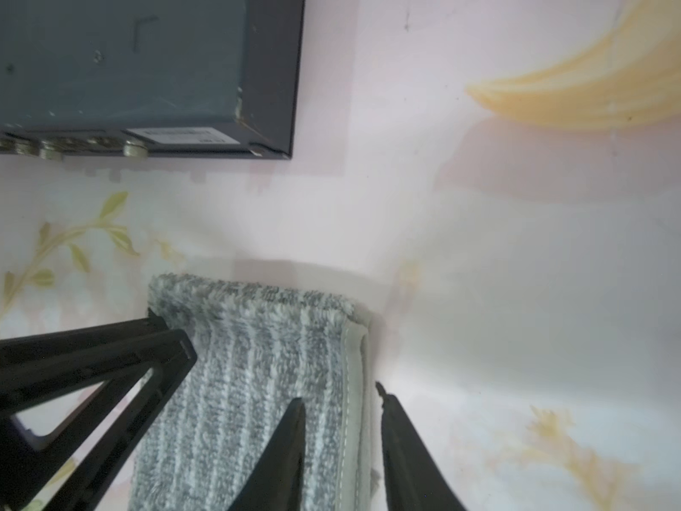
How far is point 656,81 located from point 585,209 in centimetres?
4.9

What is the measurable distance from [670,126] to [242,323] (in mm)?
191

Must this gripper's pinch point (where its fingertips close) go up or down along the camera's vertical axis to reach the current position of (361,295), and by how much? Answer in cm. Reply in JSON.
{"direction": "up", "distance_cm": 3.1}

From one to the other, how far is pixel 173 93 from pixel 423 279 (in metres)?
0.132

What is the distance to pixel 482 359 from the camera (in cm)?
12.6

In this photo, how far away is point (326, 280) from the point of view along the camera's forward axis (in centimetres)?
14.8

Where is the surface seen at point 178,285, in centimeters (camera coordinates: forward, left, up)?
(15.2, 8.6, -1.5)

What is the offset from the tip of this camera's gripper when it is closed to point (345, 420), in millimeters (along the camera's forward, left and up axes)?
(36, -2, -21)

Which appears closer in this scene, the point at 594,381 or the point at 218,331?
the point at 594,381

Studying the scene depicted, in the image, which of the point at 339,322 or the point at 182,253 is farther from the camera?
the point at 182,253

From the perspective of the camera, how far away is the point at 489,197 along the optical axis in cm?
12.4

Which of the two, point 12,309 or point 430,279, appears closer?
point 430,279

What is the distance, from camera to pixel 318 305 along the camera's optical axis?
0.133 m

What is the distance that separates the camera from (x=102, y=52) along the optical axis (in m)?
0.133

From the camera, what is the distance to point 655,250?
108 millimetres

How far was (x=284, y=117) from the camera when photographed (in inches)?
5.53

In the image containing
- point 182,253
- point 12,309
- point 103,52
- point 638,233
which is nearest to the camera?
point 638,233

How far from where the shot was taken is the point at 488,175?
0.408ft

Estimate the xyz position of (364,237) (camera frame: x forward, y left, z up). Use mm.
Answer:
(141, -12, 8)

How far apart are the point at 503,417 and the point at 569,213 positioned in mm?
85

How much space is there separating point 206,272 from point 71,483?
0.096 metres

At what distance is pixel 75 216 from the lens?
0.205 metres

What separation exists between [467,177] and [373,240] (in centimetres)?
5.0

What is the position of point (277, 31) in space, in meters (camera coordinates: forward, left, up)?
(0.127, 0.028, 0.094)

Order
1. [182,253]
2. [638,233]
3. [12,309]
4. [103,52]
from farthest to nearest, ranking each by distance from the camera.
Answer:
[12,309] > [182,253] > [103,52] > [638,233]

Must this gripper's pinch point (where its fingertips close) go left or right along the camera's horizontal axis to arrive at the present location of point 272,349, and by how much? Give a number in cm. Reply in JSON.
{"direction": "left", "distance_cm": 3.4}

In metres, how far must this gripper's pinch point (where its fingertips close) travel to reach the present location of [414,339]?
0.053
